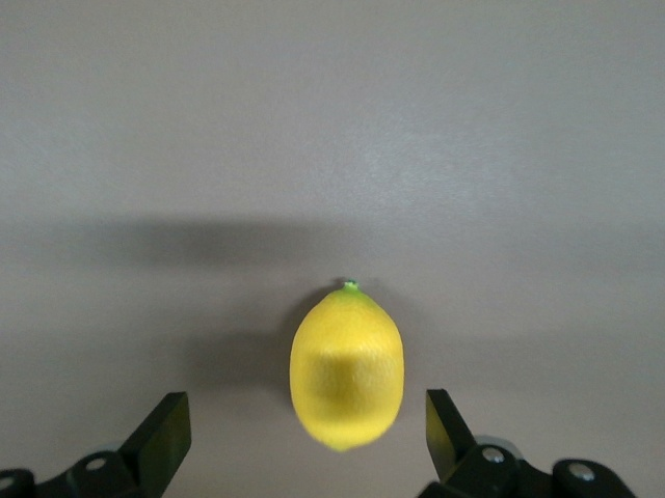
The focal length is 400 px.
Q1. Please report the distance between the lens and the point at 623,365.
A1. 10.5in

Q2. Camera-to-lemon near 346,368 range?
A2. 7.8in

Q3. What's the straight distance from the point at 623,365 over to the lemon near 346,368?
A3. 7.9in

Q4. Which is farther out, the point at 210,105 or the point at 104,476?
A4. the point at 210,105

